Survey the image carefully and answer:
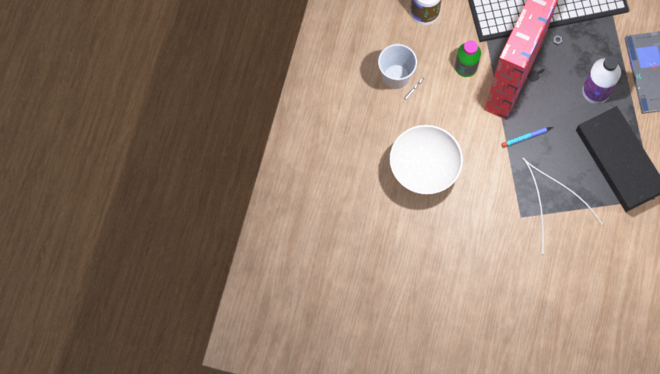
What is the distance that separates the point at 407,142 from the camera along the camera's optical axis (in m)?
2.688

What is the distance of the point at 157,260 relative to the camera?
329.3cm

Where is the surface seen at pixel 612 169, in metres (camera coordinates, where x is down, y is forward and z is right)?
(-0.039, 2.654, 0.627)

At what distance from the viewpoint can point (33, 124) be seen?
342.0 centimetres

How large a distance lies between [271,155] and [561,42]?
2.371 ft

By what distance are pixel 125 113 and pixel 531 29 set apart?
138.8cm

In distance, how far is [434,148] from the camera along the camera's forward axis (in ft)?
8.861

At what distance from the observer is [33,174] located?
3.374 metres

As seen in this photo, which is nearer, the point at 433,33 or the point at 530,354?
the point at 530,354

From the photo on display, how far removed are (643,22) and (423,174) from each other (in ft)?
2.100

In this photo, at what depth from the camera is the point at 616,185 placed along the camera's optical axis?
2.642 meters

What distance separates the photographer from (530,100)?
2.744 metres

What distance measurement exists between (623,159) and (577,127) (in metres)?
0.127

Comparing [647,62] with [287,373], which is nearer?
[287,373]

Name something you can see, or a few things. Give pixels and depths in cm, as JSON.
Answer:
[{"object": "box", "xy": [519, 55], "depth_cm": 245.2}, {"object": "bowl", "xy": [426, 160], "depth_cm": 270.0}]

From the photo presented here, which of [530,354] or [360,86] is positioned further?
[360,86]

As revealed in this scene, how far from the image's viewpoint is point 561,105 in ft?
8.984

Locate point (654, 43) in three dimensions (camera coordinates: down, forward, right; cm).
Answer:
(-33.1, 276.5, 75.0)
